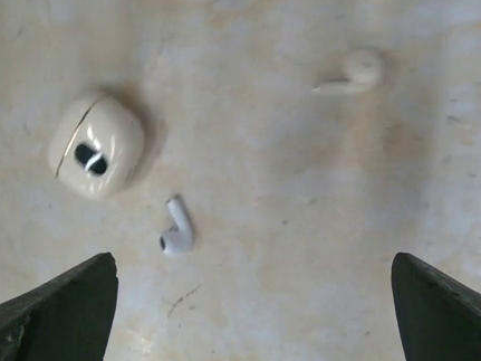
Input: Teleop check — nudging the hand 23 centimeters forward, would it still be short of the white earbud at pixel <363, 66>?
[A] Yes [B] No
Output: B
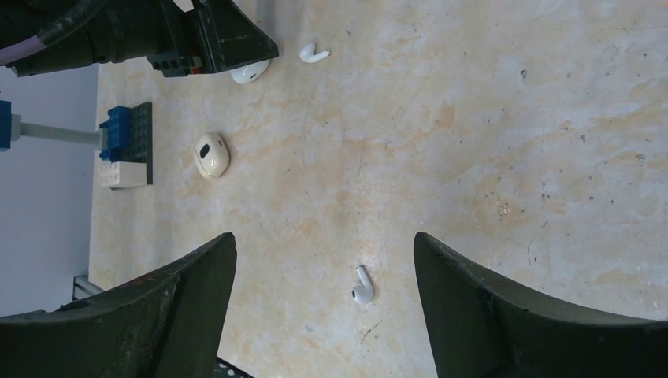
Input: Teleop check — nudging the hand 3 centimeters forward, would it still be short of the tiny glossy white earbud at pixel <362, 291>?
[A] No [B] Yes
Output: B
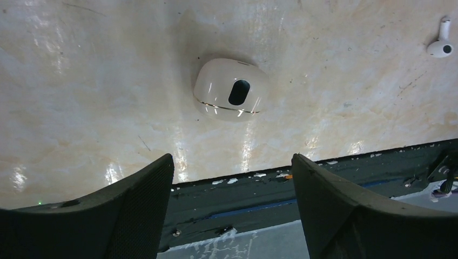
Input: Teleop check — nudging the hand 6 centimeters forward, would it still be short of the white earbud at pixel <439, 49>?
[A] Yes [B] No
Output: A
